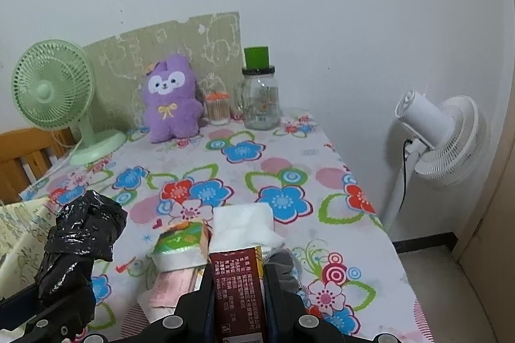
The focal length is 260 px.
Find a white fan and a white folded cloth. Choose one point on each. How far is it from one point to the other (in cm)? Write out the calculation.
White fan: pixel (438, 138), depth ≈ 50.1 cm
White folded cloth: pixel (245, 222), depth ≈ 29.2 cm
Difference across the image ≈ 54.2 cm
Depth difference = 50.1 − 29.2 = 20.9 cm
Total distance = √(difference across the image² + depth difference²) = √(54.2² + 20.9²) = 58.1 cm
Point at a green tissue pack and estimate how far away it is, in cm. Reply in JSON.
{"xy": [184, 243], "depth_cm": 25.2}
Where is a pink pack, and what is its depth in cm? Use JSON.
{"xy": [174, 285], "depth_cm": 23.8}
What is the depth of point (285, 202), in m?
0.355
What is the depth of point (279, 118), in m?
0.575
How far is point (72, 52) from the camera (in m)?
0.372
